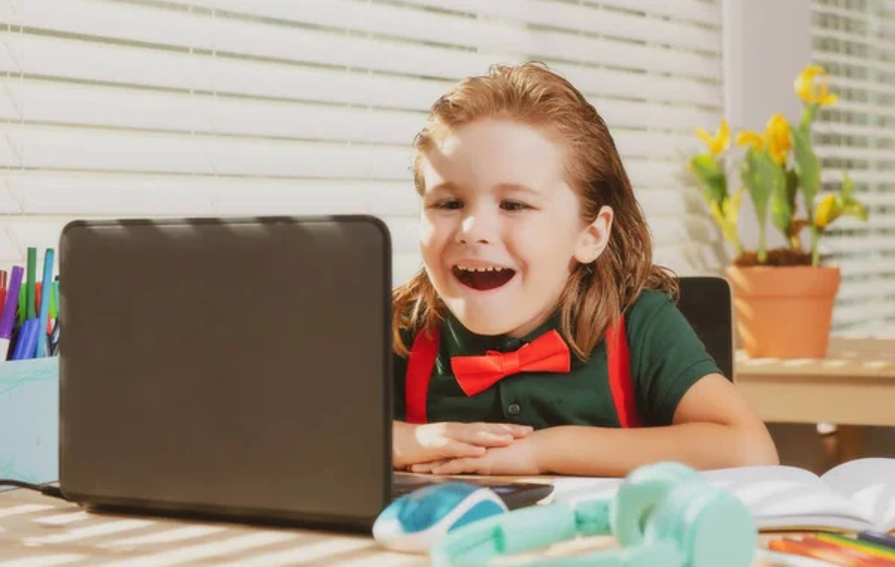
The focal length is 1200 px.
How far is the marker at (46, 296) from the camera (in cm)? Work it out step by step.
Opposite edges: (50, 248), (41, 357)
Physical size across the view ≈ 10.3 cm
Size in the image = √((50 - 41)² + (357 - 248)²) = 109 px
Depth = focal length · physical size / size in the image = 1200 · 10.3 / 109 = 113.4 cm
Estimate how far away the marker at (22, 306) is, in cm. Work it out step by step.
Opposite edges: (22, 282), (21, 324)
Physical size across the view ≈ 3.9 cm
Size in the image = √((22 - 21)² + (324 - 282)²) = 42 px
Depth = focal length · physical size / size in the image = 1200 · 3.9 / 42 = 111.4 cm
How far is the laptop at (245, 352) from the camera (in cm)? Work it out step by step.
Opposite edges: (59, 370), (391, 370)
Physical size across the view ≈ 22.5 cm
Size in the image = 391 - 59 = 332 px
Depth = focal length · physical size / size in the image = 1200 · 22.5 / 332 = 81.3 cm
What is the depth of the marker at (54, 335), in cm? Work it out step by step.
Opposite edges: (55, 319), (52, 356)
Physical size across the view ≈ 3.5 cm
Size in the image = √((55 - 52)² + (356 - 319)²) = 37 px
Depth = focal length · physical size / size in the image = 1200 · 3.5 / 37 = 113.5 cm
